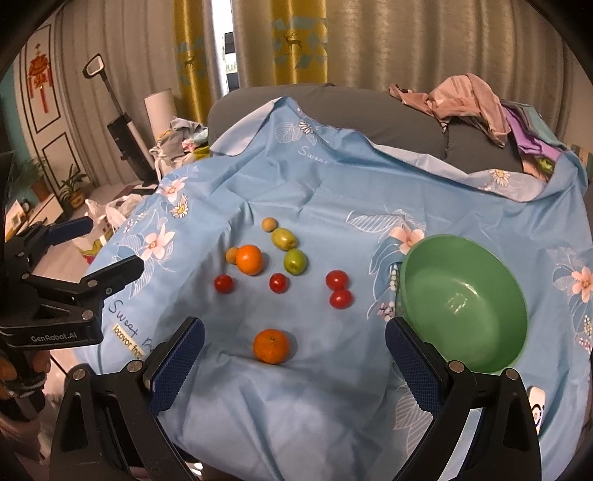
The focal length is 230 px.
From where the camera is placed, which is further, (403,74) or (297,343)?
(403,74)

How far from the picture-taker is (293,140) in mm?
589

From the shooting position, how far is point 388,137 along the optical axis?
52.0 cm

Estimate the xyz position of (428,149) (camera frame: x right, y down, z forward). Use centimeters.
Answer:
(36.7, -28.6, 50.0)

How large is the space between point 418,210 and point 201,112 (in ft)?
3.90

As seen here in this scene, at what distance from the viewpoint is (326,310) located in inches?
11.62

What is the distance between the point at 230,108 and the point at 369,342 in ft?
2.48

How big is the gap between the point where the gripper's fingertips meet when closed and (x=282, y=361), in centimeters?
14.4

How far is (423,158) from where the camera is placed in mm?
499

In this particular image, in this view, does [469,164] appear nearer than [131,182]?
Yes

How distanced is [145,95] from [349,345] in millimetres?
1610

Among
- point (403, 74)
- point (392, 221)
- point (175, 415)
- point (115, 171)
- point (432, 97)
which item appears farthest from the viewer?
point (115, 171)

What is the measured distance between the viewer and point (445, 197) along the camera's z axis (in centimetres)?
45.6

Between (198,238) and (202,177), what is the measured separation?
23.3 centimetres

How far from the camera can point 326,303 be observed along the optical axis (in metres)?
0.30

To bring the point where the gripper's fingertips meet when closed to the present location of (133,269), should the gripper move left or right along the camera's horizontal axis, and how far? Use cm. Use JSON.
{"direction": "left", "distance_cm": 11.3}

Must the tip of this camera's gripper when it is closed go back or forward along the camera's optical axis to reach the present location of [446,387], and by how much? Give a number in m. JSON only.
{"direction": "back", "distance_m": 0.074}

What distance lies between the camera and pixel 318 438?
181 millimetres

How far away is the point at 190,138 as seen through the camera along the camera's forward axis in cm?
70.1

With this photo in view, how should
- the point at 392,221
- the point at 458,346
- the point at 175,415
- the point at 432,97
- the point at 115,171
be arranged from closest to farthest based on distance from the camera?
the point at 175,415 < the point at 458,346 < the point at 392,221 < the point at 432,97 < the point at 115,171

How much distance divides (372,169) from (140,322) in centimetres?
62.0

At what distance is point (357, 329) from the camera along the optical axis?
0.893 feet

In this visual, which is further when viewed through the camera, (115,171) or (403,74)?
(115,171)

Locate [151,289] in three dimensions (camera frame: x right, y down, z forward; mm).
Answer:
(-240, 59, 324)

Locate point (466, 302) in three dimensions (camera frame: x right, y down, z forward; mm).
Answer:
(265, 75, 274)

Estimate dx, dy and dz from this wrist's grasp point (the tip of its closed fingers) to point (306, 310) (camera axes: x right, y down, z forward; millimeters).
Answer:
(14, 39, 168)

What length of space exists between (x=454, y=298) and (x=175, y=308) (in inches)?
15.97
